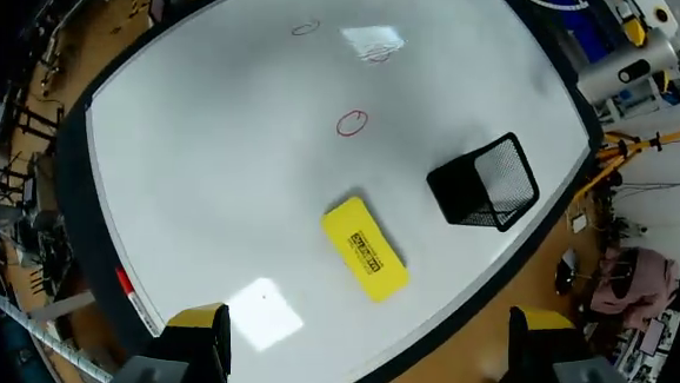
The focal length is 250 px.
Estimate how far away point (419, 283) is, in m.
0.287
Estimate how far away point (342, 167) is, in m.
0.275
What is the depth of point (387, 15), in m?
0.304
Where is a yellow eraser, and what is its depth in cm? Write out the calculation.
Pixel: (348, 225)
Endpoints: (337, 207), (394, 291)
Apparent span = sqrt((394 - 337)^2 + (291 - 207)^2) = 102 px
Actual span: about 10.8 cm
Distance from the camera = focal length * actual span / apparent span = 250 * 10.8 / 102 = 26.5 cm
